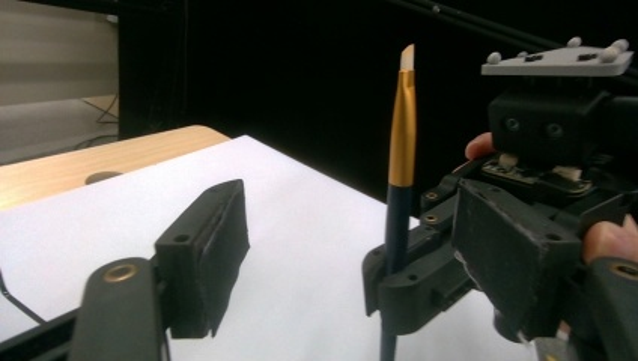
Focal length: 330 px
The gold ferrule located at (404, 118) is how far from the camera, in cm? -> Depth: 9.7 cm.
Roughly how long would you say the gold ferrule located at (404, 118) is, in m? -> 0.035 m, roughly.
